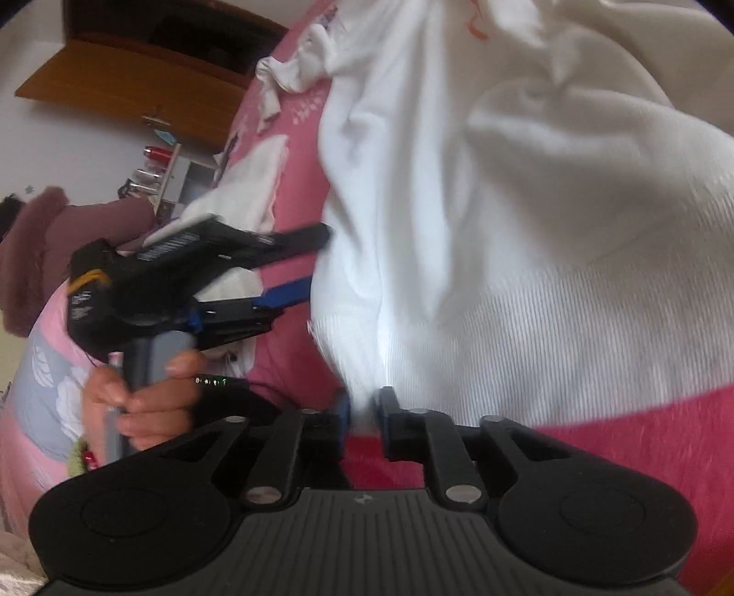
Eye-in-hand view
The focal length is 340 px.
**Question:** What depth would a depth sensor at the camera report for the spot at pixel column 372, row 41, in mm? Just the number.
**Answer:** 273

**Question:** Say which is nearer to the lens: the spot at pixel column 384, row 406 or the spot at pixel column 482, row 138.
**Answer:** spot at pixel column 384, row 406

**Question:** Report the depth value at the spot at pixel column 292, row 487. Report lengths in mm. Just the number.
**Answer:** 60

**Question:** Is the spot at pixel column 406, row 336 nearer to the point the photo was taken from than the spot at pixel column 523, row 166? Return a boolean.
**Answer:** false

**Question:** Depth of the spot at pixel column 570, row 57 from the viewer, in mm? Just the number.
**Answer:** 112

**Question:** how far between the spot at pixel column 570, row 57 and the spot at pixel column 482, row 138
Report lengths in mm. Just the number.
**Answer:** 73

